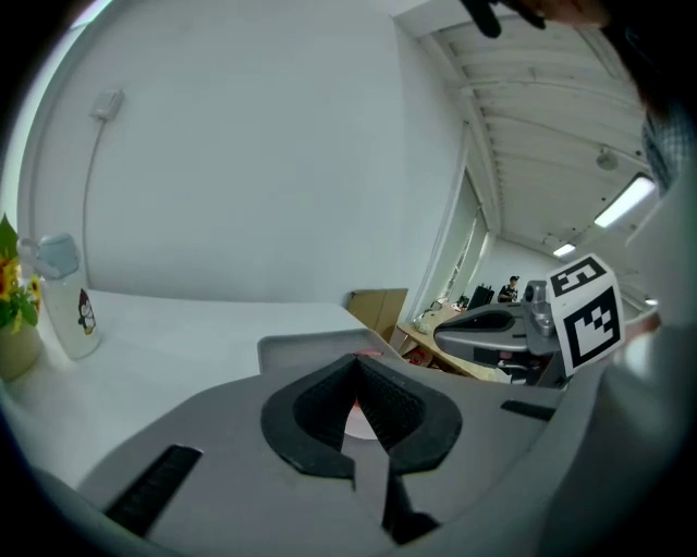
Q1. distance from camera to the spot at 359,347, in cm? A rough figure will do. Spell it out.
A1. thirty-four centimetres

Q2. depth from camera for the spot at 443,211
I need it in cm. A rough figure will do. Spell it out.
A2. one hundred twenty-one centimetres

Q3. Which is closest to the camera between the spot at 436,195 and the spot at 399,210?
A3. the spot at 399,210

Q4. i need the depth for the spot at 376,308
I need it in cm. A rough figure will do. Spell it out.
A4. one hundred four centimetres

